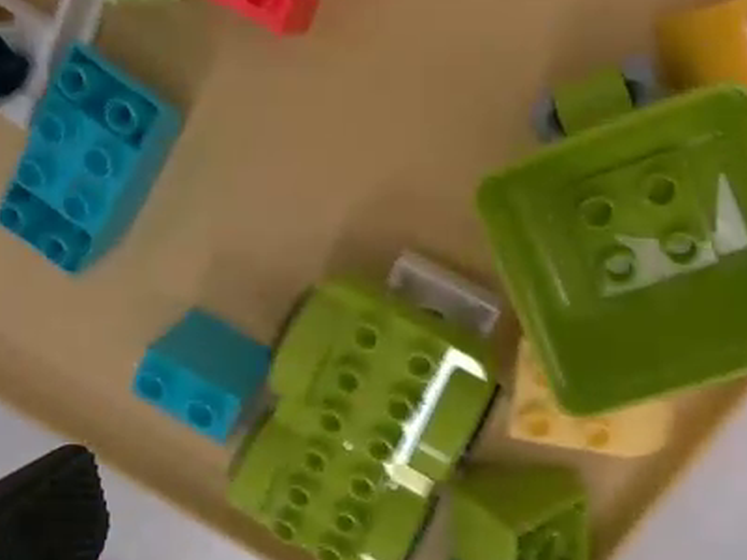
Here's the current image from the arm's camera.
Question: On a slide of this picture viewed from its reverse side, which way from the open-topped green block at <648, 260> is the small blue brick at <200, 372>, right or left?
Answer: Right

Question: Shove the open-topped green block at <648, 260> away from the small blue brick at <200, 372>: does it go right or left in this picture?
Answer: Right

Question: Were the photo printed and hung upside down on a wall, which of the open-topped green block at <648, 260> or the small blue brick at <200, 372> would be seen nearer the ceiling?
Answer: The small blue brick

